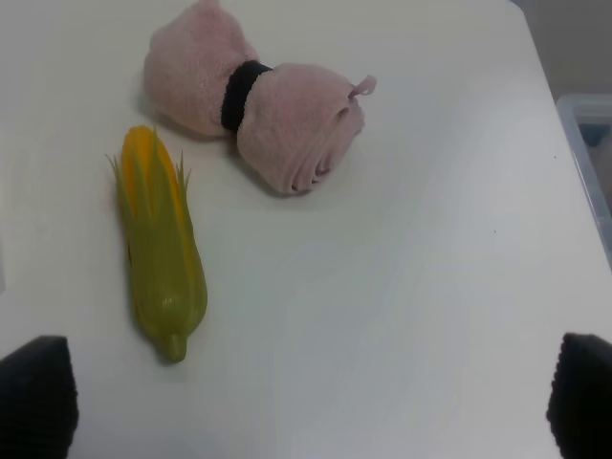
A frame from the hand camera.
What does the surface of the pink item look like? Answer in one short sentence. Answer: It looks soft and fuzzy, like towel fabric.
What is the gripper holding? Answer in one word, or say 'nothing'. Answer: nothing
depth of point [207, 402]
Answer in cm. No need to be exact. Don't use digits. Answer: thirty-seven centimetres
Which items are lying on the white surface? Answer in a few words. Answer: toy corn cob, pink cloth bundle
